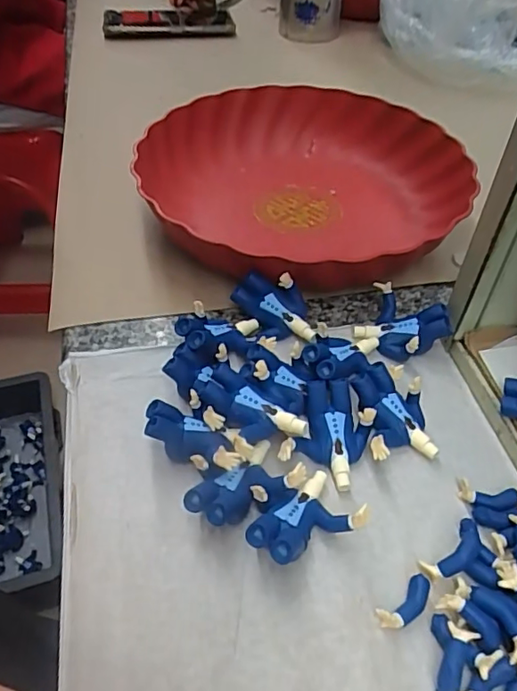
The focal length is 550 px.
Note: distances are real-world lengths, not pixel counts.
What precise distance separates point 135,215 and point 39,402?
42.9cm

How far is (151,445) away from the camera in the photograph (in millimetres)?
296

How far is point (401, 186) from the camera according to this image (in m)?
0.462

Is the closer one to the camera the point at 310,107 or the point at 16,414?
the point at 310,107

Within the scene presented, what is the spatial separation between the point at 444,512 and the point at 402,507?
0.81 inches

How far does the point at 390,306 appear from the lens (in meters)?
0.353

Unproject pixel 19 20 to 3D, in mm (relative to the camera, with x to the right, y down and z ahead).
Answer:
(-406, -549, 935)

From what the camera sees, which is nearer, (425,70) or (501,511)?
(501,511)

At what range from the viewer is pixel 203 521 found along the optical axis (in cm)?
26.8

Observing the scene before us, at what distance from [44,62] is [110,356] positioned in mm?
916

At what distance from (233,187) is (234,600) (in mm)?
338

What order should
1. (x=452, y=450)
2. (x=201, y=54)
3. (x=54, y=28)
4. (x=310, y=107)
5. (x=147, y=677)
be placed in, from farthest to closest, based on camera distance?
(x=54, y=28), (x=201, y=54), (x=310, y=107), (x=452, y=450), (x=147, y=677)

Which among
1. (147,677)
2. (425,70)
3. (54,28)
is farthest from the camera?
(54,28)

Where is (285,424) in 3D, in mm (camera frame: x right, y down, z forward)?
(14, 40, 280)

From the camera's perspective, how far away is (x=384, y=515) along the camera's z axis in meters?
0.273

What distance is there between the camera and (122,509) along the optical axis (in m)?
0.273

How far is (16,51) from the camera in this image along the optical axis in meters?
0.966

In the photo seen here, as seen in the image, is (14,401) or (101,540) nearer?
(101,540)

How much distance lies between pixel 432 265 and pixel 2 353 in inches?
51.09

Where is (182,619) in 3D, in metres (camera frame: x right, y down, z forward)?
(-0.033, 0.117, 0.236)

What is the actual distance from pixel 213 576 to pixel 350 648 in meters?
0.066

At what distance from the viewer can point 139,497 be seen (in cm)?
27.8

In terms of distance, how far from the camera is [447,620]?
234 millimetres
